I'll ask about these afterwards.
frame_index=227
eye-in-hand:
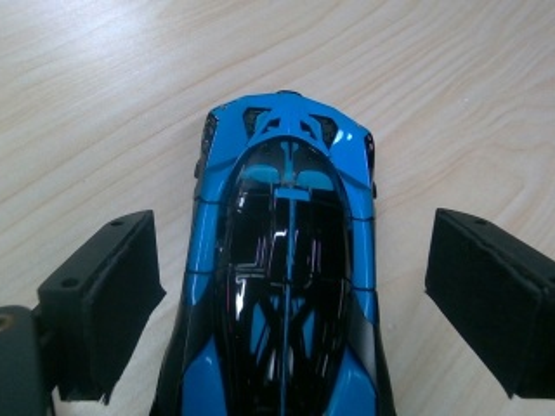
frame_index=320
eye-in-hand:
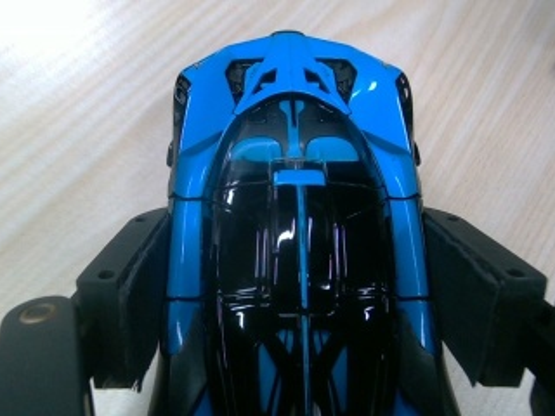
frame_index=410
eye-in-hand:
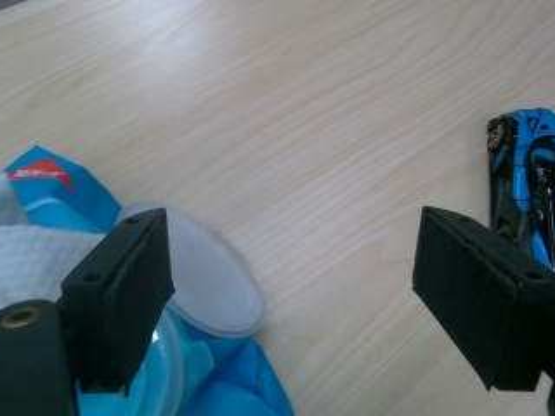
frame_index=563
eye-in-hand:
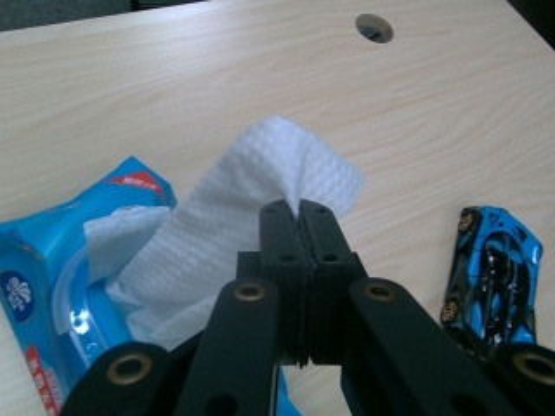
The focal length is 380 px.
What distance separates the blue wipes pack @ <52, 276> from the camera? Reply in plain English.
It's about 7.1 in away.
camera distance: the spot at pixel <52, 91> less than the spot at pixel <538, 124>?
yep
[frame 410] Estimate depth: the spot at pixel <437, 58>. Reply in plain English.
12.4 in from the camera.
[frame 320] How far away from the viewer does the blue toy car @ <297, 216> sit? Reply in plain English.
About 3.1 in from the camera.
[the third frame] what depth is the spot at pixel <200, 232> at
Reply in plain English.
8.7 in from the camera.
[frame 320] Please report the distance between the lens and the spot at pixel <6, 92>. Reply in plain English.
Close to 5.3 in.
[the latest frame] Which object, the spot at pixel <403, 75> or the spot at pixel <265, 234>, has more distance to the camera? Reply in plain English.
The spot at pixel <403, 75> is the farther one.
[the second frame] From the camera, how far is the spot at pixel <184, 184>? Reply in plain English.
Roughly 3.3 in from the viewpoint.
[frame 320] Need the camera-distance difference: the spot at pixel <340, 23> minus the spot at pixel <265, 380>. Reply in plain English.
Roughly 3.4 in farther from the camera.
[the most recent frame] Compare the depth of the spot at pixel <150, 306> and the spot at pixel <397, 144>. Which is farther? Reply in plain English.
The spot at pixel <397, 144>, by depth.
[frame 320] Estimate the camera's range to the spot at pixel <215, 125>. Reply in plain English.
Roughly 3.5 in.
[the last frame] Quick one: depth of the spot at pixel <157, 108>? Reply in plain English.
Around 13.0 in.
